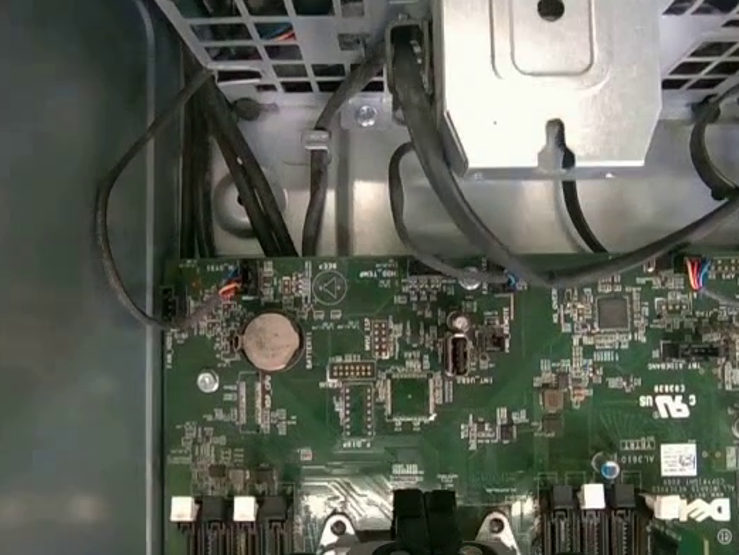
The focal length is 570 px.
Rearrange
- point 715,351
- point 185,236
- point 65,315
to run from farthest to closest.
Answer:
point 185,236
point 715,351
point 65,315

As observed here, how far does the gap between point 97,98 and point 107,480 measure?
0.112 m

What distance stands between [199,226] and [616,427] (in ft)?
0.564

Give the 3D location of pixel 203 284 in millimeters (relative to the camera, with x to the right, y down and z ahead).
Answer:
(-59, 3, 205)

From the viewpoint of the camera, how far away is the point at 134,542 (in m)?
0.183

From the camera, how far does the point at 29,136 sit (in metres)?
0.136

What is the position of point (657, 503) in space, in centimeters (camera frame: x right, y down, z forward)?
(9.3, 7.3, 17.4)

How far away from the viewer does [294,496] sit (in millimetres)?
197

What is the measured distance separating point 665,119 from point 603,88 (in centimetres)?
12.1

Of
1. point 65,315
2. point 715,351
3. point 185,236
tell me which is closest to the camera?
point 65,315

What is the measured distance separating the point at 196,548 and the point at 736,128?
25.9 cm

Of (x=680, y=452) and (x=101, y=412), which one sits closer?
(x=101, y=412)

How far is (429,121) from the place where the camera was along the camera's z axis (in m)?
0.134

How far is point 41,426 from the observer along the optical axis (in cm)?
13.7

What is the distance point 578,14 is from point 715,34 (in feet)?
0.254

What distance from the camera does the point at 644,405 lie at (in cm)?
19.6

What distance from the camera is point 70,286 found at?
151 mm

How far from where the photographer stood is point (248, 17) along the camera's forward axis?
0.163m

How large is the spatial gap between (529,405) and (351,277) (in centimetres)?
7.9

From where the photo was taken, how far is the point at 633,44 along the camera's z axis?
123mm

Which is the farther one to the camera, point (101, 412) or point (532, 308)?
point (532, 308)

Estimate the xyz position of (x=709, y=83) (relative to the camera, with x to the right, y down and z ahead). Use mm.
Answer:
(125, -71, 203)
